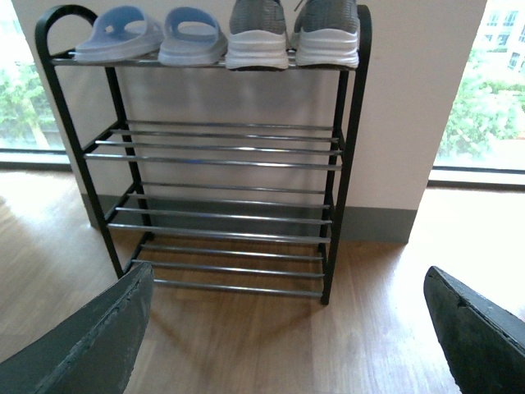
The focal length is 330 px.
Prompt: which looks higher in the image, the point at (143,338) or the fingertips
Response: The fingertips.

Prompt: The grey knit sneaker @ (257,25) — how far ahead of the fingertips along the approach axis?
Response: 17.1 in.

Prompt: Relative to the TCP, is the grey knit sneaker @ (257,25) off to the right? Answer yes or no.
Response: No.

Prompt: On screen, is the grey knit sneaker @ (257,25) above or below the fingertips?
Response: Above.

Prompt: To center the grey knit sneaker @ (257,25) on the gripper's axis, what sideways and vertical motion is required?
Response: 0.6 in left, then 2.2 in up.

